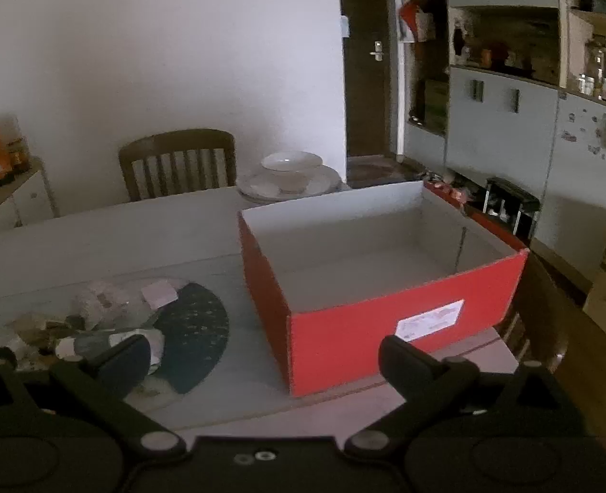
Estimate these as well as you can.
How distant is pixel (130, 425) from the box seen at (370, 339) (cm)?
27.8
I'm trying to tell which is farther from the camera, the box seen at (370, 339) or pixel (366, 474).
box seen at (370, 339)
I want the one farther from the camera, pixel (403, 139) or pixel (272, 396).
pixel (403, 139)
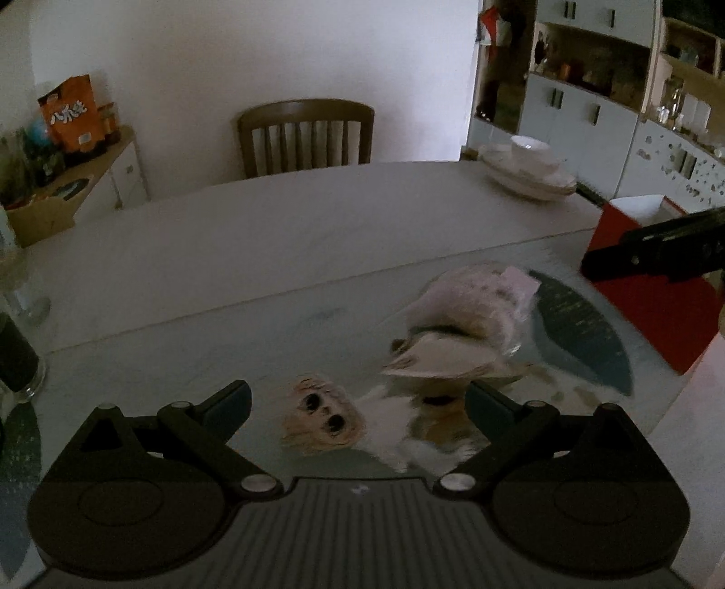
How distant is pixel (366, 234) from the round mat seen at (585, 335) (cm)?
28.9
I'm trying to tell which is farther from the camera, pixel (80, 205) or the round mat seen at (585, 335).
pixel (80, 205)
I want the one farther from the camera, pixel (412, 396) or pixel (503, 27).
pixel (503, 27)
